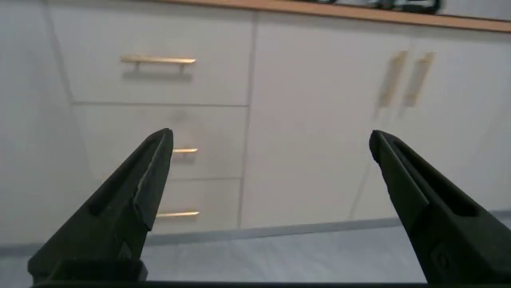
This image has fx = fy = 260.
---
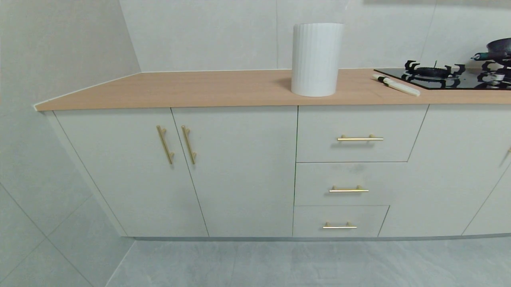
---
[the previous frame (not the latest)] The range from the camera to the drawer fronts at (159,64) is 0.577 meters.
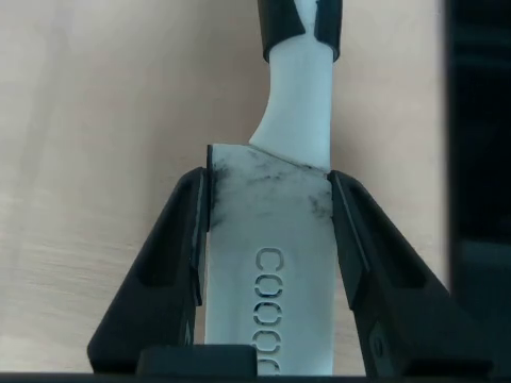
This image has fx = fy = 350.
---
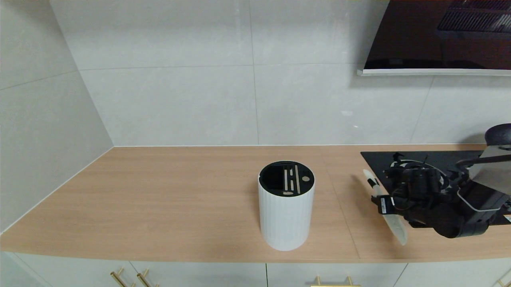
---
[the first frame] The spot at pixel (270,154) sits 0.767 meters from the camera.
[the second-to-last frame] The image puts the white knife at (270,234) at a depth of 0.121 meters.
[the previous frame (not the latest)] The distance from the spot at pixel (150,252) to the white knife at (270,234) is 0.044 meters.
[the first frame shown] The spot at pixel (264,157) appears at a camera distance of 0.767 meters.
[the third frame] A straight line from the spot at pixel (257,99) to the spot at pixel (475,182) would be 0.126 meters long.
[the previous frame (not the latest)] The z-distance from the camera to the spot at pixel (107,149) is 0.188 meters.
